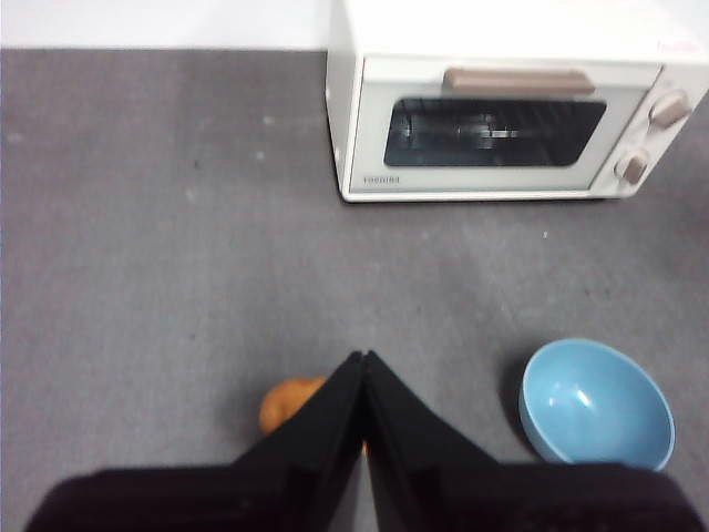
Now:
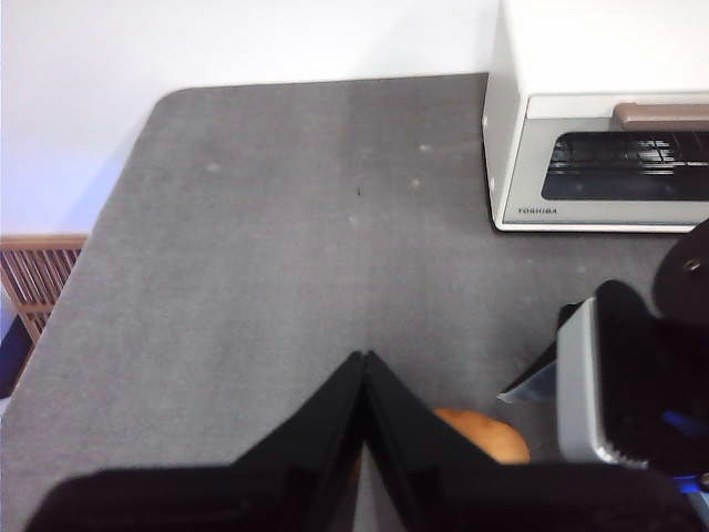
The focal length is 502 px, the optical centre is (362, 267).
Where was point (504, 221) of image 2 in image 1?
[350, 190]
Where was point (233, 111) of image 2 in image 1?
[40, 75]
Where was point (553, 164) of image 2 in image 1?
[392, 130]
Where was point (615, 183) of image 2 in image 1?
[449, 150]
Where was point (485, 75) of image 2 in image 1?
[325, 52]
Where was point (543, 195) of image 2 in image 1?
[385, 163]
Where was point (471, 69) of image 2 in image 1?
[311, 46]
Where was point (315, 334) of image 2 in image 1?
[148, 318]
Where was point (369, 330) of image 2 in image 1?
[212, 309]
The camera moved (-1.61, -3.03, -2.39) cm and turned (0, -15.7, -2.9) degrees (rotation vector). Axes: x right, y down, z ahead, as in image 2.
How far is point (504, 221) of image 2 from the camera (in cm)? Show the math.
Match in image 1: (350, 190)
Lens distortion: small
Corrected for the turn = (350, 190) rotated by (0, 15.7, 2.9) degrees = (494, 191)
Disparity in y = 191 - 221 = -30 px
Pixels from centre = 191 - 267 = -76 px
Depth = (focal length * move down - pixels from centre * move ahead) / disparity = (502 * (-3.03) - (-76) * (-2.39)) / (-30) = (-1521.06 - 181.64) / (-30) = -1702.7 / (-30) = 56.8 cm
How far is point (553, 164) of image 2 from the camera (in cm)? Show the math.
Match in image 1: (392, 130)
Lens distortion: small
Corrected for the turn = (392, 130) rotated by (0, 15.7, 2.9) degrees = (544, 127)
Disparity in y = 127 - 164 = -37 px
Pixels from centre = 127 - 267 = -140 px
Depth = (focal length * move down - pixels from centre * move ahead) / disparity = (502 * (-3.03) - (-140) * (-2.39)) / (-37) = (-1521.06 - 334.6) / (-37) = -1855.66 / (-37) = 50.2 cm
